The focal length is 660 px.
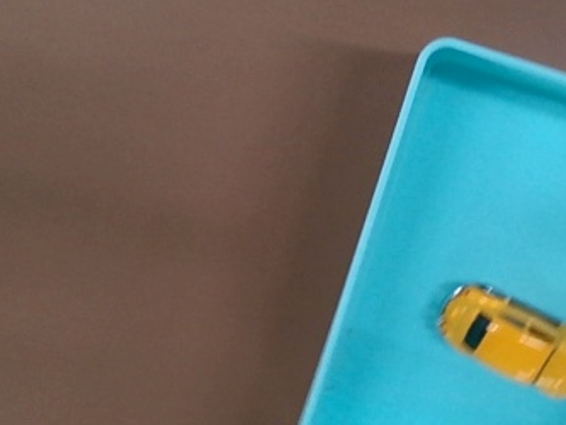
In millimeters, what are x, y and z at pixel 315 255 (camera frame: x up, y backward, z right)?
(-30, -457, 23)

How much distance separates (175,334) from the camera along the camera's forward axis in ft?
1.609

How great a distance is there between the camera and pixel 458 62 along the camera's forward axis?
390mm

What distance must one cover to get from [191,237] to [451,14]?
23.0 cm

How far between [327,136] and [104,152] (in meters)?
0.154

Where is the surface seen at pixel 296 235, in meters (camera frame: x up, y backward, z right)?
(-0.016, -0.456, 0.010)

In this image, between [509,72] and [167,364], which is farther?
[167,364]

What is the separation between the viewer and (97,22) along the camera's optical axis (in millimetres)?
446

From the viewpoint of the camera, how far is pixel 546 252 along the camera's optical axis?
429 millimetres

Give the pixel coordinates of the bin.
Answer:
(359,300)

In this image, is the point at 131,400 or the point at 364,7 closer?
the point at 364,7

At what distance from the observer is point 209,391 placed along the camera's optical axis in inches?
19.56

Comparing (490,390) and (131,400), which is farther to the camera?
(131,400)

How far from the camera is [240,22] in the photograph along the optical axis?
16.89 inches

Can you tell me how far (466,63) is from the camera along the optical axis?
0.388 m

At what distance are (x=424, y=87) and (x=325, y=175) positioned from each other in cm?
8.7

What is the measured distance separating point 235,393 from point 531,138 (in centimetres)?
27.9

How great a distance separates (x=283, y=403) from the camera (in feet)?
1.604

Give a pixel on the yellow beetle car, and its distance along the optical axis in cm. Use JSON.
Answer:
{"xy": [517, 339], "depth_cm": 41.5}
